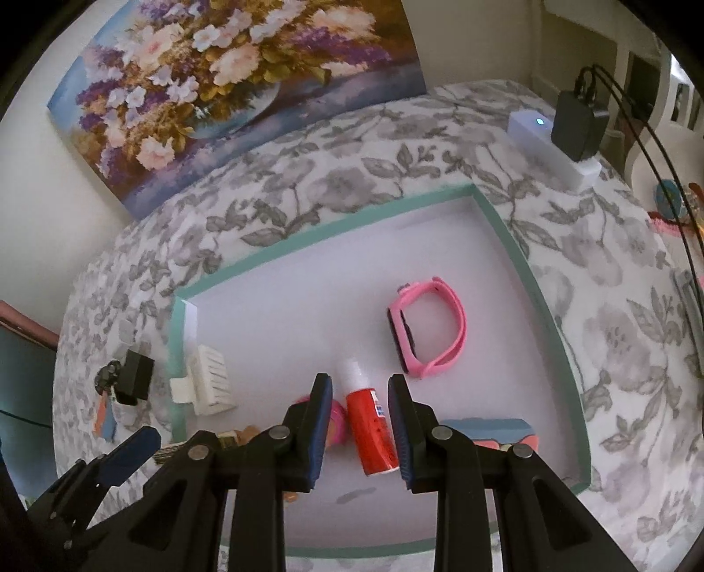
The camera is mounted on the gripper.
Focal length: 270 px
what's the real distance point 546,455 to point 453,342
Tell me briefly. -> The real-world distance between point 546,455 and point 453,342 is approximately 4.1 inches.
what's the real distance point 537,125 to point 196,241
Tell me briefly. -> The real-world distance between point 537,125 and point 196,241 is approximately 16.9 inches.
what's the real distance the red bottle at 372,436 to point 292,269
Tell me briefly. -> The real-world distance between the red bottle at 372,436 and point 292,269 is approximately 5.9 inches.
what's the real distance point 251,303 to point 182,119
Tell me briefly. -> The real-world distance between point 251,303 and point 182,119 is approximately 13.5 inches.
